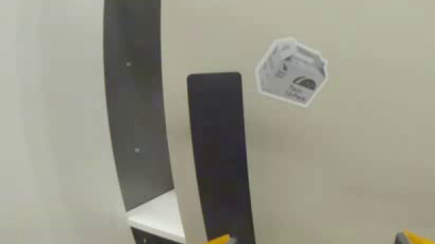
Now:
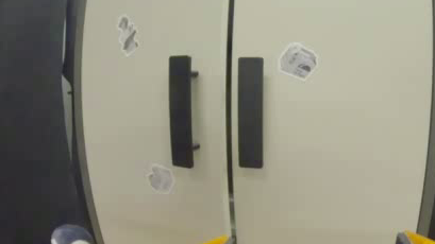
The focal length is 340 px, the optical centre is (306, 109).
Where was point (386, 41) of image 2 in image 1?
[417, 35]
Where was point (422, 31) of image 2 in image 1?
out of view
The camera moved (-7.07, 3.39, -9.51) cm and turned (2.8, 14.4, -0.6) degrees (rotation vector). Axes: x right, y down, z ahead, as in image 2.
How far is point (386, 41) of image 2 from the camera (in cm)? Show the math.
Match in image 1: (417, 35)
Lens distortion: too large to triangulate
Estimated depth ≈ 38.8 cm
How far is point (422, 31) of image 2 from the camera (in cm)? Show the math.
Match in image 1: out of view, so can't triangulate
Estimated depth ≈ 38.7 cm
